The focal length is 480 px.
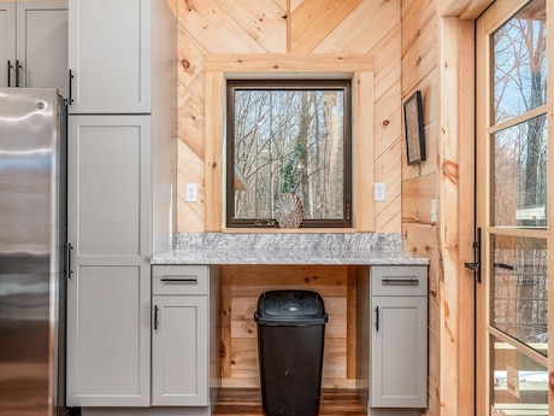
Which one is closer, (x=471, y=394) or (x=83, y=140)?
(x=471, y=394)

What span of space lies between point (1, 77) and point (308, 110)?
1.95 meters

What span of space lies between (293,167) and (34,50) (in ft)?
5.82

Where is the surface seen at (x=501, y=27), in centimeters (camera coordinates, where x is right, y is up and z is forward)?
(94, 76, 197)

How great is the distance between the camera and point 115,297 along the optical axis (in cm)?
266

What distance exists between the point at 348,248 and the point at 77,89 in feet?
6.27

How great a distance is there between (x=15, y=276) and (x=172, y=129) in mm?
1249

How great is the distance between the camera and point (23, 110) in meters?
2.48

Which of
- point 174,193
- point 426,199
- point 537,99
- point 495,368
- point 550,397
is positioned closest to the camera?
point 550,397

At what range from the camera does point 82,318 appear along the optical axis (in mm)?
2656

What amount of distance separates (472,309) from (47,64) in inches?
109

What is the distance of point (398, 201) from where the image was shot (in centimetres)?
317

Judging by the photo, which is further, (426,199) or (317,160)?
(317,160)

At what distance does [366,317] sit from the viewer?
8.93 feet

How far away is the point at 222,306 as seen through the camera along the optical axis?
10.5ft

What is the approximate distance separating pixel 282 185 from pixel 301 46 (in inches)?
37.1

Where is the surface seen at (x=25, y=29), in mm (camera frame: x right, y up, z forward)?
(-1532, 1089, 2931)

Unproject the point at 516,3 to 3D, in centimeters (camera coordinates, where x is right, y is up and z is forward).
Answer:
(92, 79, 181)

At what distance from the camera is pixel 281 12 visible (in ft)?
10.5

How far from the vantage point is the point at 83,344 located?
2.66 meters

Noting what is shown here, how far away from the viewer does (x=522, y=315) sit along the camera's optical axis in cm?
177

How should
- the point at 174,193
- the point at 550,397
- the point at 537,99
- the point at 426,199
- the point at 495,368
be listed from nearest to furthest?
the point at 550,397, the point at 537,99, the point at 495,368, the point at 426,199, the point at 174,193

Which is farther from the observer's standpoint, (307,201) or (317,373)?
(307,201)
